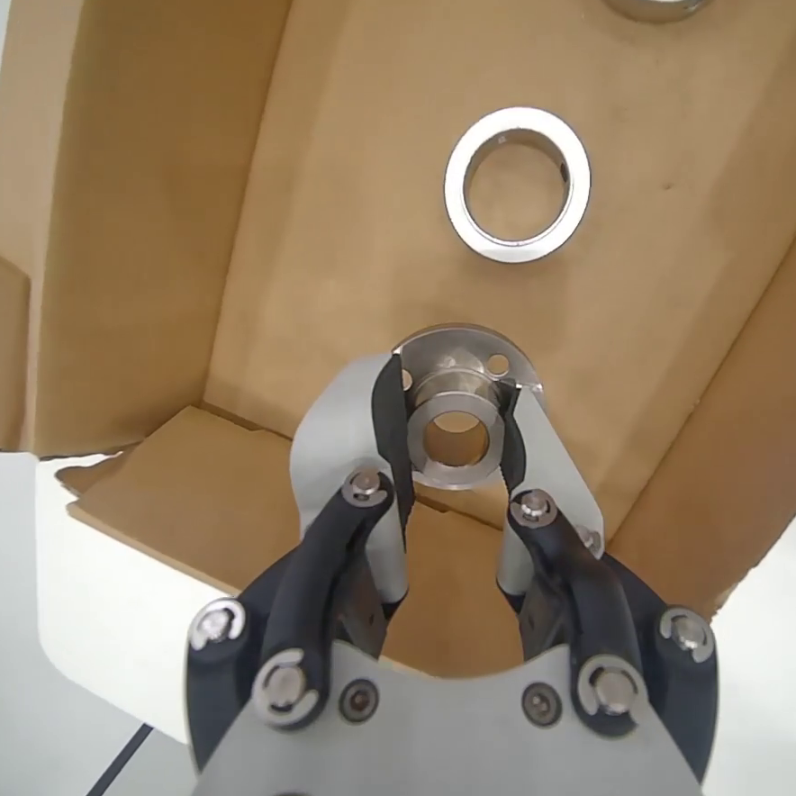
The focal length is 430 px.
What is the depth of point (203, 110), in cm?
14.3
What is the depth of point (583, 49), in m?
0.14
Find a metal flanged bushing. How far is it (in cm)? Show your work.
Location: (511, 126)
Endpoints: (517, 107), (517, 262)
Span in pixels = 262 − 107 = 155 px
True span ≈ 4.9 cm
Depth = focal length × true span ÷ span in pixels = 430 × 4.9 ÷ 155 = 13.6 cm
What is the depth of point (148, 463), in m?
0.17
